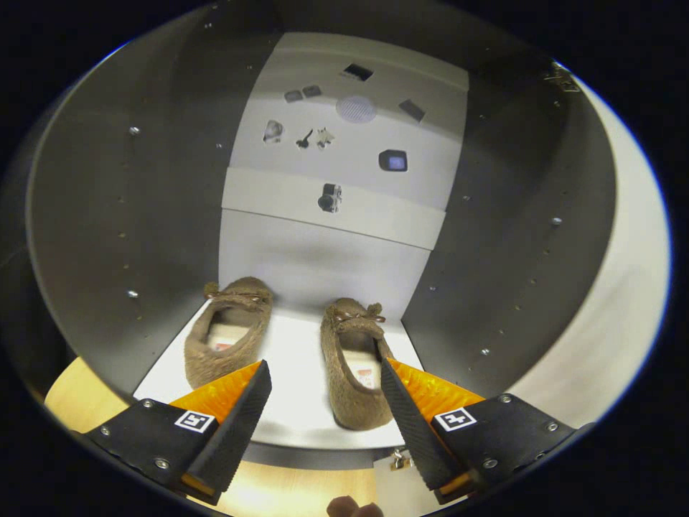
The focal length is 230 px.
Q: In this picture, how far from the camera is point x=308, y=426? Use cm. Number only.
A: 17.0
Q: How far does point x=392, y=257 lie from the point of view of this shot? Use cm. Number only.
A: 35.6
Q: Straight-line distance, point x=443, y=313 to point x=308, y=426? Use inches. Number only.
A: 8.9
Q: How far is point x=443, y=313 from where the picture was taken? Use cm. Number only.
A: 28.5
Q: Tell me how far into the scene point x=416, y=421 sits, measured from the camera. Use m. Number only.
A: 0.075
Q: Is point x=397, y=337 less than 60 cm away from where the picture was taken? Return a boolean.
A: true
